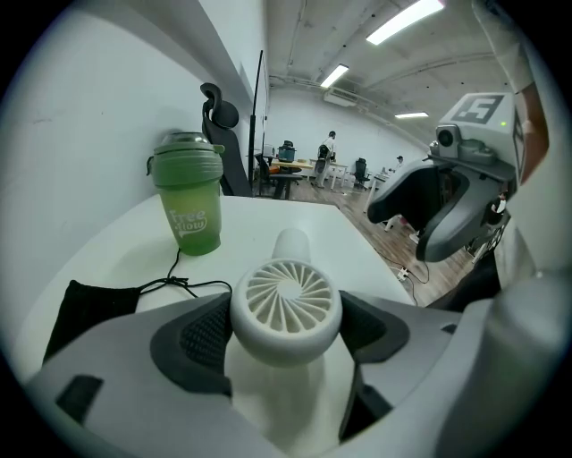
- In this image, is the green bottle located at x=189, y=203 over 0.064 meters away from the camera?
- Yes
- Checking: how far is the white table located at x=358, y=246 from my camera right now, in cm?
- 23.6 centimeters
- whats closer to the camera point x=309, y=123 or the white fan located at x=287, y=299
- The white fan located at x=287, y=299
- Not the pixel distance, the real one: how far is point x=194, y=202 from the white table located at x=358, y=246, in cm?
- 27.0 centimeters
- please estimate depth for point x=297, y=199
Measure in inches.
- 103.2 inches
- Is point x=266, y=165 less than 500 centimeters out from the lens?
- Yes
